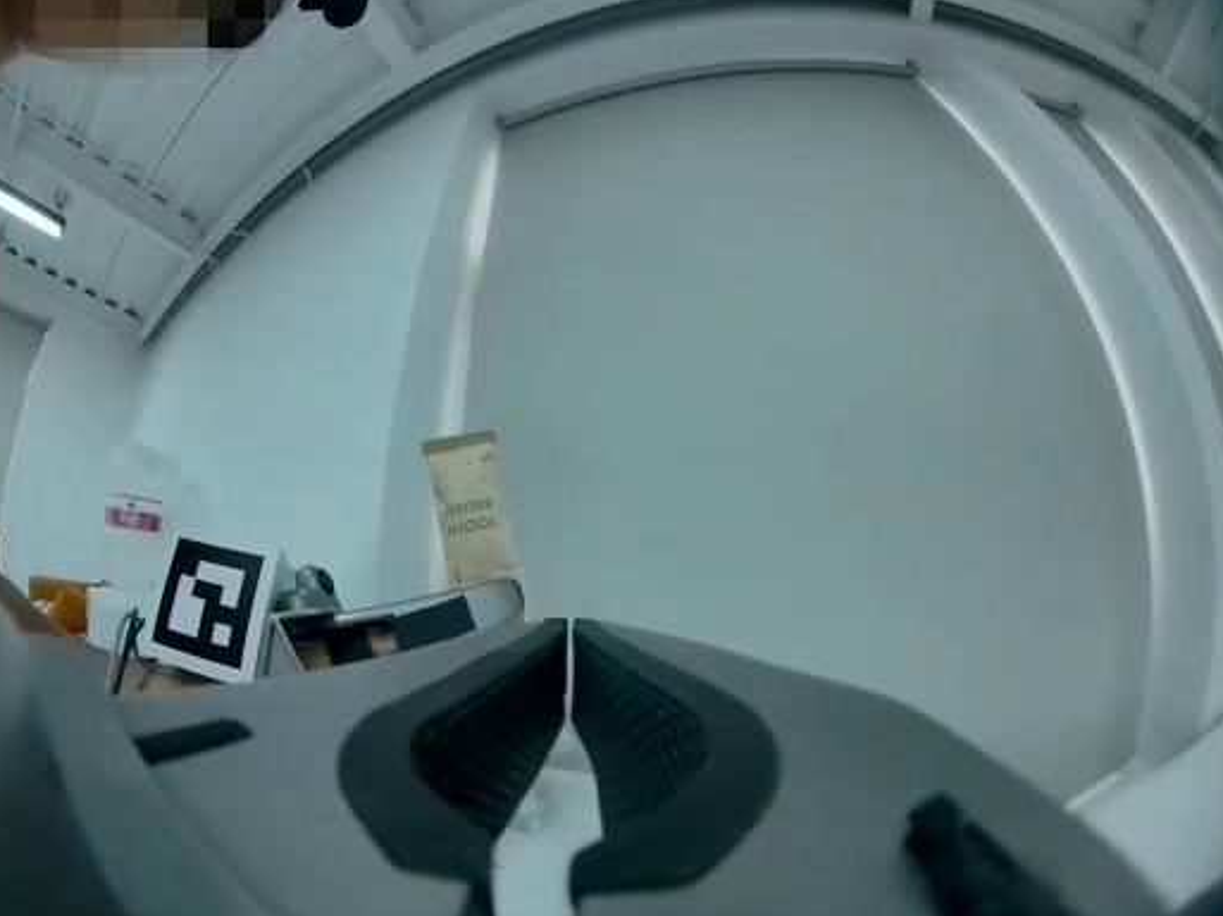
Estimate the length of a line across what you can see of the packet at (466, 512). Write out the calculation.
Physical size ≈ 4.0 cm
Opposite edges: (437, 518), (500, 506)
Size in the image = √((500 − 437)² + (518 − 506)²) = 64 px
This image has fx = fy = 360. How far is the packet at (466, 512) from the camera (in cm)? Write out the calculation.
Depth = focal length × physical size / size in the image = 360 × 4.0 / 64 = 22.5 cm
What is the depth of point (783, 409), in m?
0.536
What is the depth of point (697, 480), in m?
0.552
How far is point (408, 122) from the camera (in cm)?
100.3
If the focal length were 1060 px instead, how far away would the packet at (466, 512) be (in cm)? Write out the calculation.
Depth = focal length × physical size / size in the image = 1060 × 4.0 / 64 = 66.2 cm
